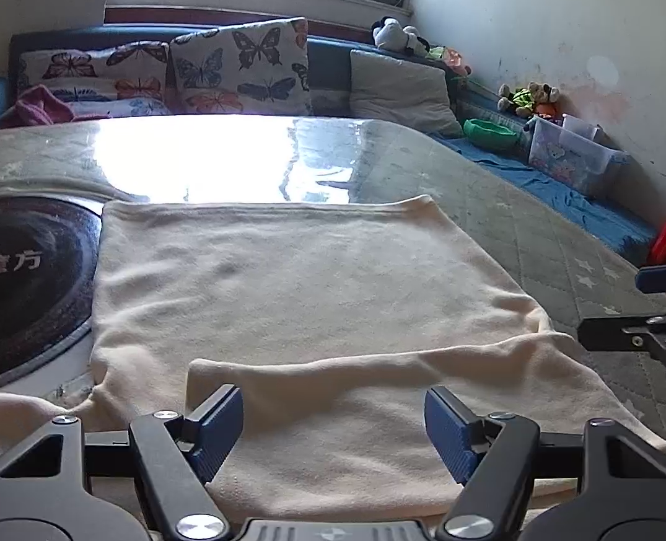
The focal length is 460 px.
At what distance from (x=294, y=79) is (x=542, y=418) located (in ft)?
6.229

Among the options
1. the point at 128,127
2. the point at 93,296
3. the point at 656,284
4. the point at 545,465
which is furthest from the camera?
the point at 128,127

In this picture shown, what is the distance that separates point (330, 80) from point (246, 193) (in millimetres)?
1867

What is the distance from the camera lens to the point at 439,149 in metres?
0.662

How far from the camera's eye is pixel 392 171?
0.522 metres

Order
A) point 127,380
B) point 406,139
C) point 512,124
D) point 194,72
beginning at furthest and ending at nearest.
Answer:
1. point 512,124
2. point 194,72
3. point 406,139
4. point 127,380

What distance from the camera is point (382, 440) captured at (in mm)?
186

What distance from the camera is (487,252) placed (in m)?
0.383

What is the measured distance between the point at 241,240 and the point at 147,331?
0.358ft

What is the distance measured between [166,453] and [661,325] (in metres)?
0.206

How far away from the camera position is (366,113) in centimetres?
207.0

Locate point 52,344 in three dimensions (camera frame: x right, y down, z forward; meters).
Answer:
(-0.145, 0.037, 0.204)

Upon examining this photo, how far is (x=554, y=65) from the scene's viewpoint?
2055 mm

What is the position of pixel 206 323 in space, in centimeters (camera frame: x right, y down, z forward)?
(-6.6, 2.7, 23.3)

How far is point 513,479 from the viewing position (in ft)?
0.230

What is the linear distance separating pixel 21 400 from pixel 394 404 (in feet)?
0.540

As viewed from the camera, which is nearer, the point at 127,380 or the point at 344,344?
the point at 127,380

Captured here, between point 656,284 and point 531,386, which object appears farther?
point 656,284

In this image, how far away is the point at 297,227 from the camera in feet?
1.118

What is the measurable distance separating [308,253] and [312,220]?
0.165 ft

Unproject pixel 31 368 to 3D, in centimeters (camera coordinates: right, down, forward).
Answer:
(-14.7, 4.7, 18.7)

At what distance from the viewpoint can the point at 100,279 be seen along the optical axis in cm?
24.0

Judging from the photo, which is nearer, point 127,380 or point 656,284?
point 127,380
